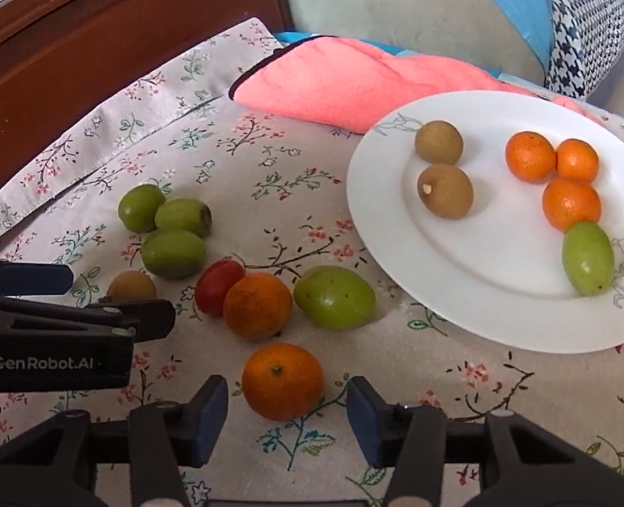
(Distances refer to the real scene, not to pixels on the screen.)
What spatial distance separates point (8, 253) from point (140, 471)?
32.5 cm

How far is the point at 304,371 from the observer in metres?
0.158

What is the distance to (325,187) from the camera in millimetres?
260

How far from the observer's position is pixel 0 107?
0.286m

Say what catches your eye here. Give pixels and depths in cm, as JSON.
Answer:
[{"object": "large orange mandarin", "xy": [257, 305], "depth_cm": 18.1}, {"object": "red cherry tomato", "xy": [219, 286], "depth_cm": 20.0}, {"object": "lone green jujube", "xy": [335, 297], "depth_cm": 17.8}, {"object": "grey floral-print tablecloth", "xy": [546, 416], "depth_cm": 14.6}, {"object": "smaller mandarin", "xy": [283, 380], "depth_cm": 15.4}]

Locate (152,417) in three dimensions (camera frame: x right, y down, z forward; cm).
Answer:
(-3.4, 3.5, 8.0)

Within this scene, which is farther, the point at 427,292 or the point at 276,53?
the point at 276,53

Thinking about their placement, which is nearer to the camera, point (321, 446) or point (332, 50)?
point (321, 446)

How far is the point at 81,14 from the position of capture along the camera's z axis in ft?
0.989

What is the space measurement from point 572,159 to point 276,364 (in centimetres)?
20.0

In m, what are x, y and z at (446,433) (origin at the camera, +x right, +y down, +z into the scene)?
(0.030, 0.038, 0.082)

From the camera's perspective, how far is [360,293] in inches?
7.05

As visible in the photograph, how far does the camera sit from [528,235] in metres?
0.204

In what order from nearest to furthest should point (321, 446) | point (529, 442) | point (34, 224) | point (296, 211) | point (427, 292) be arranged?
point (529, 442), point (321, 446), point (427, 292), point (296, 211), point (34, 224)

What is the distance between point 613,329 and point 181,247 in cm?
21.9

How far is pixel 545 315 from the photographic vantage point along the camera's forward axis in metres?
0.168

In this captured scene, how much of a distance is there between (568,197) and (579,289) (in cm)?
4.9

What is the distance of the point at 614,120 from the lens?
0.909 feet
